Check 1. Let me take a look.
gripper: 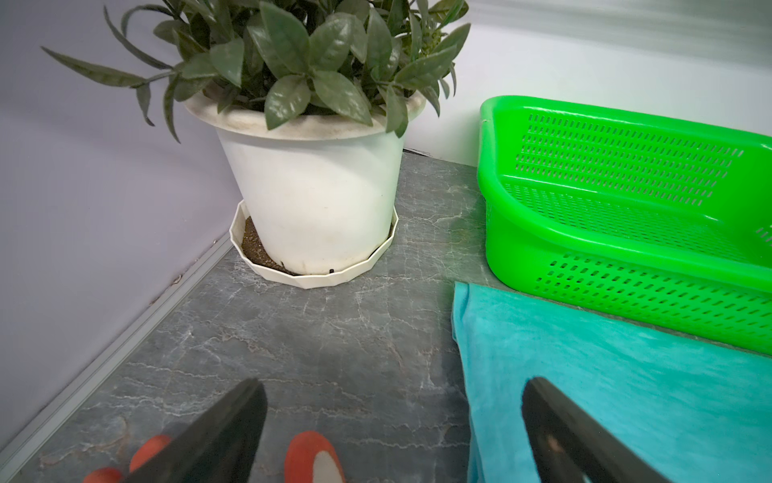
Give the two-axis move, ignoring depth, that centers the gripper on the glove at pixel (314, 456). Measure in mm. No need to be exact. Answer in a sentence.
The alignment correction needed for the glove at pixel (314, 456) in the gripper's own frame is 41 millimeters left and 82 millimeters down.
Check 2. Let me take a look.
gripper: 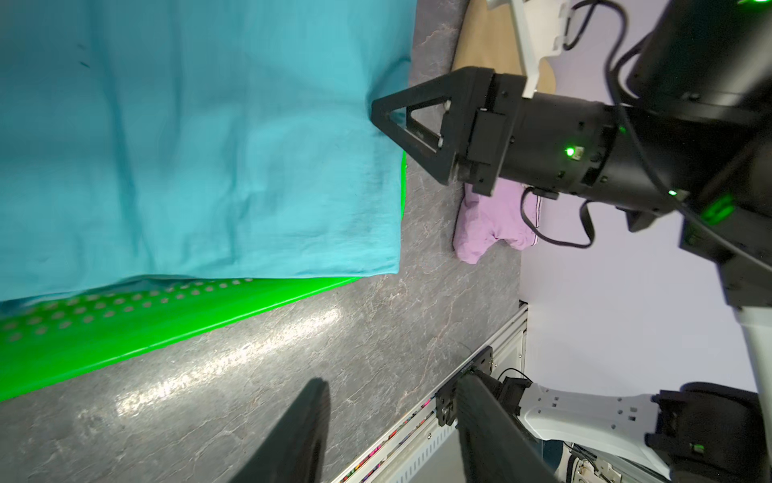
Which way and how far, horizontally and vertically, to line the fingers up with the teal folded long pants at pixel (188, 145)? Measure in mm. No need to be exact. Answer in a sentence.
To point right at the teal folded long pants at pixel (188, 145), I need to shift 110 millimeters left and 63 millimeters up.
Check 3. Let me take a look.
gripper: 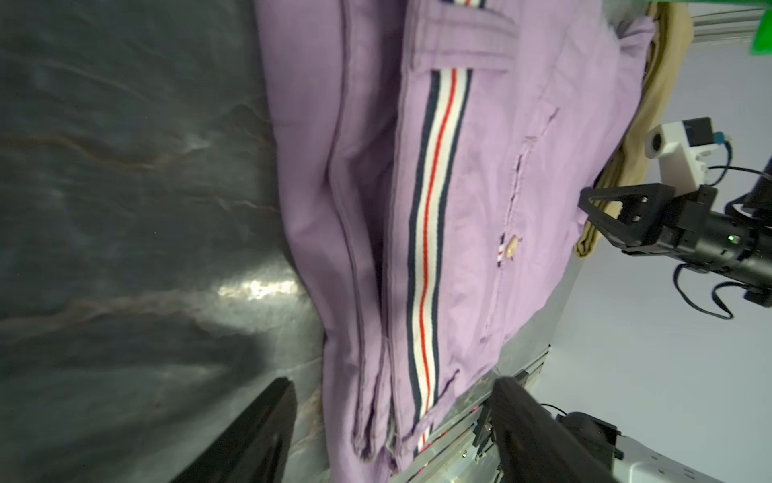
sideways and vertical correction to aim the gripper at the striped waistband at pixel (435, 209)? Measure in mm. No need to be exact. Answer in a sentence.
Aligning the claw with the striped waistband at pixel (435, 209) in the end effector's frame takes 17 millimeters right and 52 millimeters up.
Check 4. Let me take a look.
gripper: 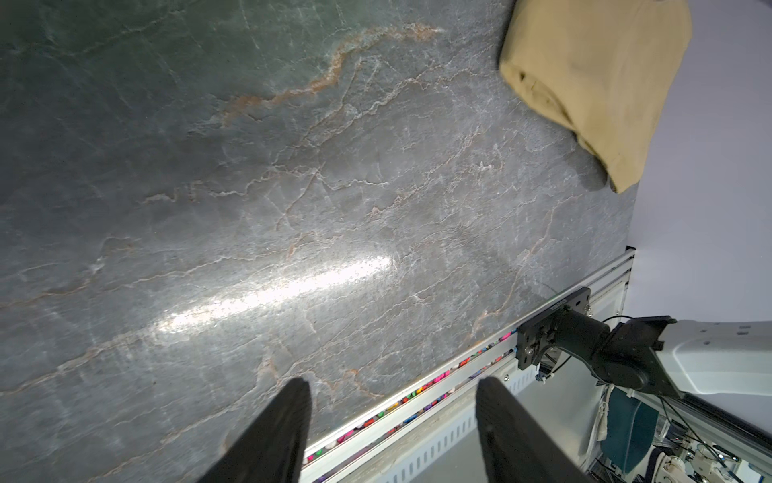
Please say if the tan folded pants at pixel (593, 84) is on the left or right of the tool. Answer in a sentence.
Relative to the gripper, the tan folded pants at pixel (593, 84) are on the right.
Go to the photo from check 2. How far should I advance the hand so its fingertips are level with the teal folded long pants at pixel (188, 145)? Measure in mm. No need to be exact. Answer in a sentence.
Looking down the gripper's axis, the fingertips are behind the teal folded long pants at pixel (188, 145) by 93 millimeters.
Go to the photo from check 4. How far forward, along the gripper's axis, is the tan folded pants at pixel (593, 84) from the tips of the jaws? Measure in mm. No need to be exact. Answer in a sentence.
The gripper's remaining advance to be level with the tan folded pants at pixel (593, 84) is 286 millimeters.
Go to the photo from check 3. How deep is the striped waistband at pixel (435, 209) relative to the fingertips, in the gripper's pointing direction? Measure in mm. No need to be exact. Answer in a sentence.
The gripper's remaining advance to be level with the striped waistband at pixel (435, 209) is 30 millimeters.
